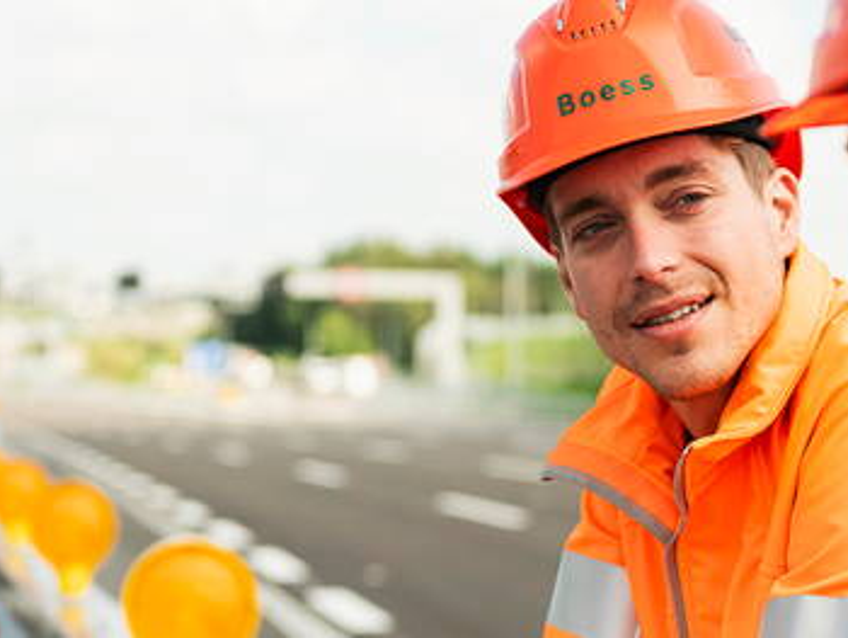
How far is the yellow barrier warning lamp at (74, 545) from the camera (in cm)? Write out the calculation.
Opposite edges: (74, 479), (74, 597)
Real span ≈ 26.7 cm
Apparent span = 597 − 479 = 118 px
Focal length ≈ 1620 px
Depth = focal length × real span ÷ apparent span = 1620 × 26.7 ÷ 118 = 366.6 cm
